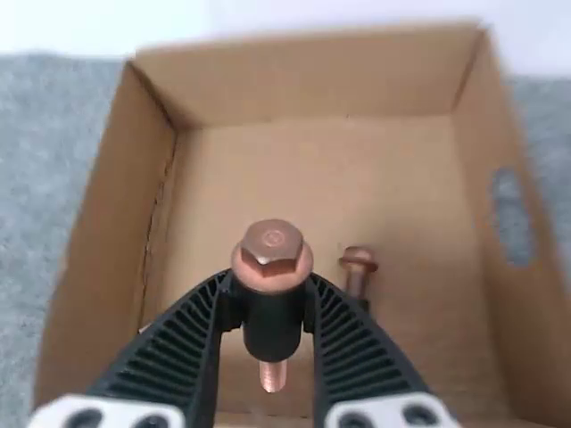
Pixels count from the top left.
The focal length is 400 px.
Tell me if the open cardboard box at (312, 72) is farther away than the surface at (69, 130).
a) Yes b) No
b)
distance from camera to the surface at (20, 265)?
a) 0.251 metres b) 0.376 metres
a)
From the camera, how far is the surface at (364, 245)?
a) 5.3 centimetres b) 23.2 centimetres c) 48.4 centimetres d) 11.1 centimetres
b)
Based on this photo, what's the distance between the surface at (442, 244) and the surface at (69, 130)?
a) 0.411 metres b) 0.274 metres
b)
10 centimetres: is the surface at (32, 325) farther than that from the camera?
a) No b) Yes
b)
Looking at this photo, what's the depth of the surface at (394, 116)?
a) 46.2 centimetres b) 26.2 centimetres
b)
